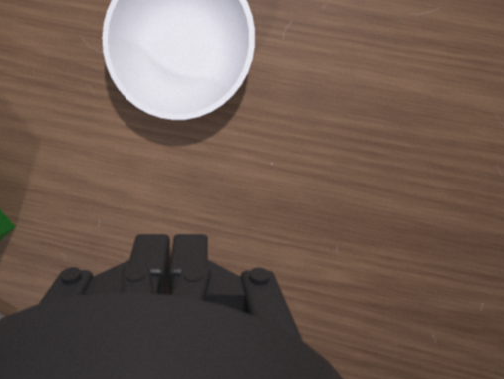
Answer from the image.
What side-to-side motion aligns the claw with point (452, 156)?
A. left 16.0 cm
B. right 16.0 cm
B. right 16.0 cm
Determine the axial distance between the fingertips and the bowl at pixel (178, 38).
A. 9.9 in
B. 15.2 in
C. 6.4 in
C. 6.4 in
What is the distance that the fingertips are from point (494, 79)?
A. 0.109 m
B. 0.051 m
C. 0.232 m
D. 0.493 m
C. 0.232 m
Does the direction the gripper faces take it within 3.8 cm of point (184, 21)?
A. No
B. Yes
A. No
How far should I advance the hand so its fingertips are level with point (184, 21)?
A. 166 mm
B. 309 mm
A. 166 mm
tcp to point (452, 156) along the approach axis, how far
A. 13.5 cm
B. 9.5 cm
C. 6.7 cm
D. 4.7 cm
A. 13.5 cm
